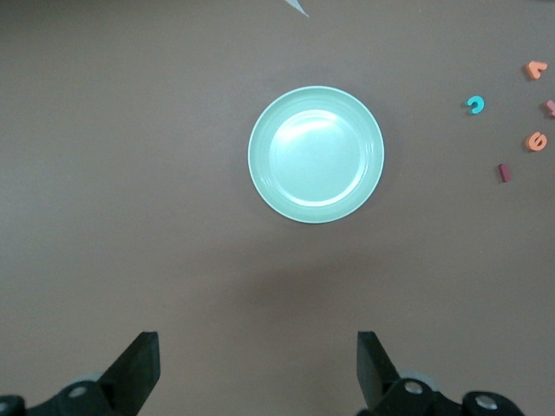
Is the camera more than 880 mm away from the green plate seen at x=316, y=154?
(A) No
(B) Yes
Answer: (A) No
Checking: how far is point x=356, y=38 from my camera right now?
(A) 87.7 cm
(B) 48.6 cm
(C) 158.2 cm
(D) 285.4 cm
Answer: (B) 48.6 cm
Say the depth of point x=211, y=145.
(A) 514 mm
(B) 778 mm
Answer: (A) 514 mm
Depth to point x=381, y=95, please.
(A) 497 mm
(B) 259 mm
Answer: (A) 497 mm
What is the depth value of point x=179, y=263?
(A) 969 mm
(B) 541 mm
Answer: (B) 541 mm
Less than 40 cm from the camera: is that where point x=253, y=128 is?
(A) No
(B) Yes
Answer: (A) No
